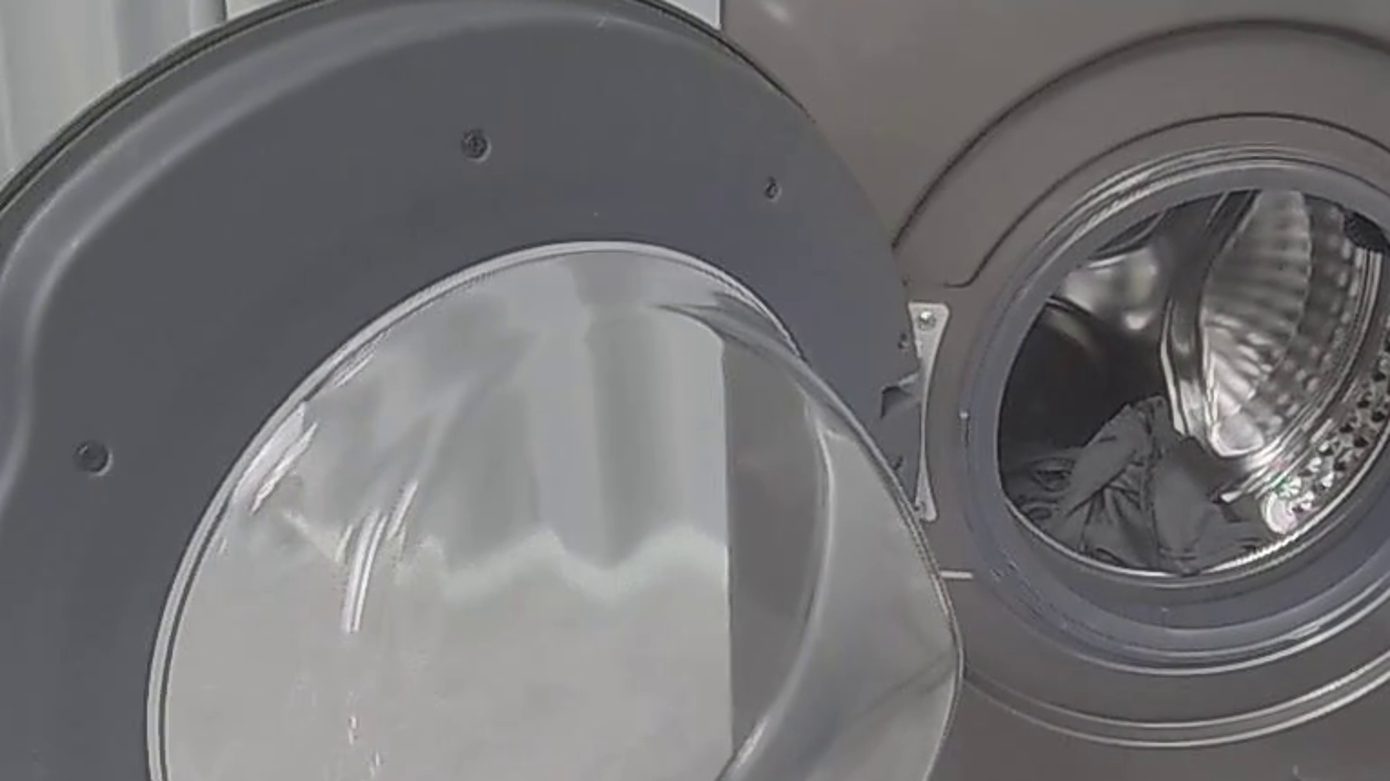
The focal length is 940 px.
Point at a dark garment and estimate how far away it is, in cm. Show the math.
Position in the image: (1132, 498)
Edge pixels: (1088, 441), (1172, 573)
Size in the image = √((1172 - 1088)² + (573 - 441)²) = 156 px
Physical size ≈ 11.6 cm
Distance from the camera = focal length · physical size / size in the image = 940 · 11.6 / 156 = 69.9 cm
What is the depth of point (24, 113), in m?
0.99
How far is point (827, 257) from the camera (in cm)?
39.5
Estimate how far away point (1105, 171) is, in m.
0.48
